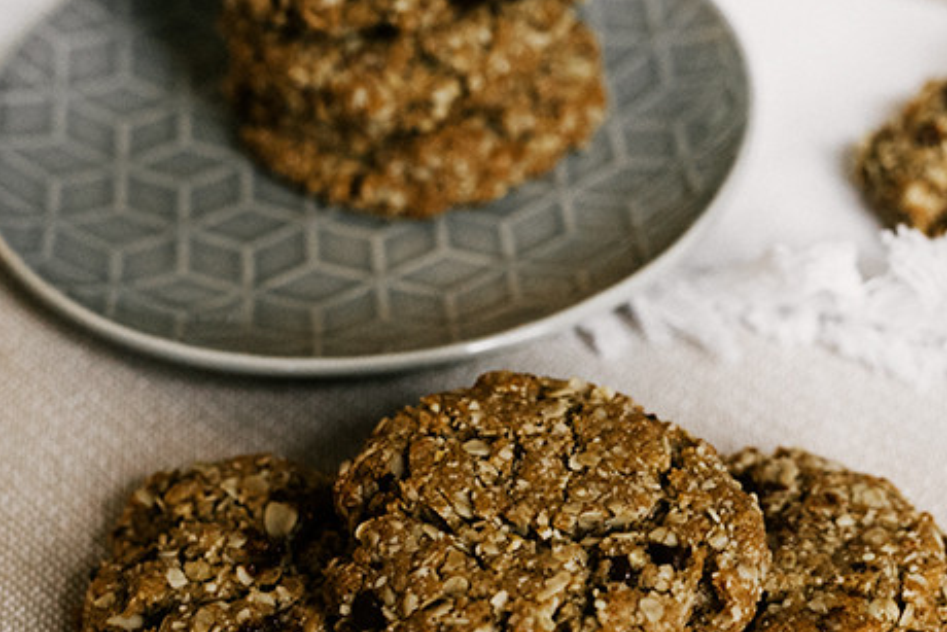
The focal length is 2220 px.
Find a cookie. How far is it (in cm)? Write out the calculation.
Position in the image: (546, 542)
Endpoints: (340, 509), (764, 575)
Span in pixels = sqrt((764 - 340)^2 + (575 - 509)^2) = 429 px
True span: about 6.8 cm
Distance = focal length * true span / span in pixels = 2220 * 6.8 / 429 = 35.2 cm
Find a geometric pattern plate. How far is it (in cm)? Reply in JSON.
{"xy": [313, 270], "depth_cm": 44.0}
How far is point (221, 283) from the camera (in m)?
0.436
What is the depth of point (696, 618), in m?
0.351
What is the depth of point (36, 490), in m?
0.411
